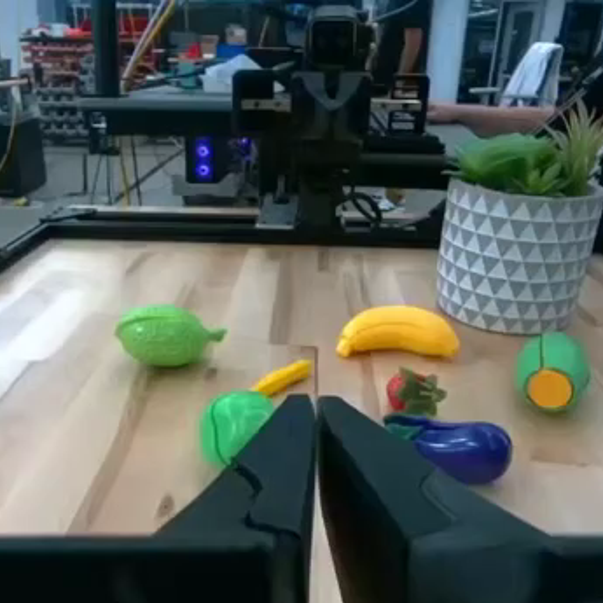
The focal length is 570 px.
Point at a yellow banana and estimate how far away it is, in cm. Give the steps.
Position in the image: (408, 329)
Edge pixels: (343, 332), (453, 332)
Apparent size = 453 - 343 = 110 px
Actual size ≈ 8.9 cm
Distance from the camera = focal length × actual size / apparent size = 570 × 8.9 / 110 = 46.1 cm
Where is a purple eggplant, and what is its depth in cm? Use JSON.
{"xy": [465, 446], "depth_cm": 32.7}
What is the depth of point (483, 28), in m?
4.263
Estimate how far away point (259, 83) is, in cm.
55.1
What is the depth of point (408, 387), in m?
0.390
